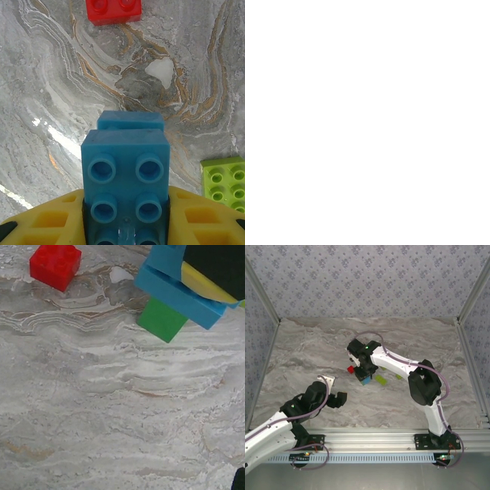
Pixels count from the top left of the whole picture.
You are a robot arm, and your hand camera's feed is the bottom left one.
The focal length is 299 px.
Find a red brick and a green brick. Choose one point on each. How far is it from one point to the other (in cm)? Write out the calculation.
Red brick: at (55, 263), depth: about 23.3 cm
Green brick: at (162, 318), depth: about 22.9 cm
Difference across the image: about 9.4 cm
Depth difference = 23.3 - 22.9 = 0.4 cm
Total distance = sqrt(difference across the image^2 + depth difference^2) = sqrt(9.4^2 + 0.4^2) = 9.4 cm
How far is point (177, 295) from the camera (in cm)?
19.2
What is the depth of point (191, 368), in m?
0.242
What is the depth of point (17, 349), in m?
0.222
